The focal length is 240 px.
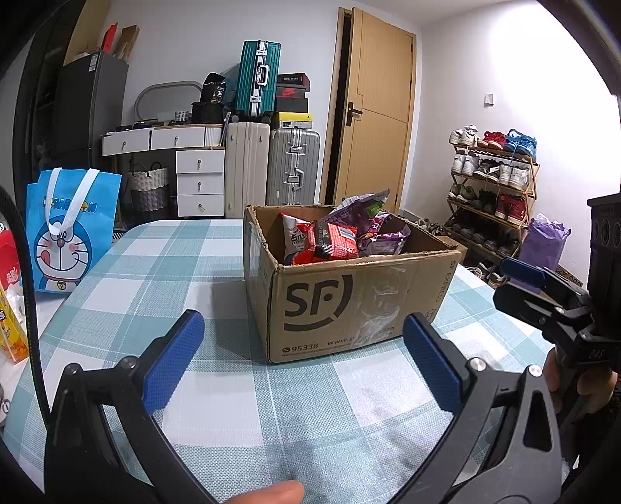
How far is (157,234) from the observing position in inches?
18.27

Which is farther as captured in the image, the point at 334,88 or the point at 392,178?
the point at 392,178

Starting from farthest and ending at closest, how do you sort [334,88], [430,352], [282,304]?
[334,88]
[282,304]
[430,352]

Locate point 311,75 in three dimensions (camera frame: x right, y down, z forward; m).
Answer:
(0.085, -1.600, 1.858)

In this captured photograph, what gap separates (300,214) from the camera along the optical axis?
333 mm

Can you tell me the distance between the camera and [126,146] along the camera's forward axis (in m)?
1.297

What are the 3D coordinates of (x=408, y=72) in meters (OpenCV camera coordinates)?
(1.188, -1.948, 1.987)

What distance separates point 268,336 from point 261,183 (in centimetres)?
163.4

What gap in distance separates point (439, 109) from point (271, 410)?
277.0cm

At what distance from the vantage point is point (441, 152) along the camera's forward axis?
2.018 m

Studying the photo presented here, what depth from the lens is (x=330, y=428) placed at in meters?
0.153

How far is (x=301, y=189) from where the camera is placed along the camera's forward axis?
179.7cm

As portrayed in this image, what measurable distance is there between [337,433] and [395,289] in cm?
14.2

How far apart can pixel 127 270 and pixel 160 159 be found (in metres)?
1.761

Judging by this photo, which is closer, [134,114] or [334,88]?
[134,114]

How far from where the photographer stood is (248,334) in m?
0.249

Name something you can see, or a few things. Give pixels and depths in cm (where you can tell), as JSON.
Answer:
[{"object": "shoe rack", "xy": [493, 186]}, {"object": "door", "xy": [374, 124], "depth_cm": 210.2}, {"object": "worktop", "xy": [186, 279], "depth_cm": 33.0}, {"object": "box", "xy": [349, 299], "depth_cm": 19.9}, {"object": "blue bag", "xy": [68, 229]}, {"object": "snacks", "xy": [341, 237], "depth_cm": 24.5}]

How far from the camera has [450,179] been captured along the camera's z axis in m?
1.947
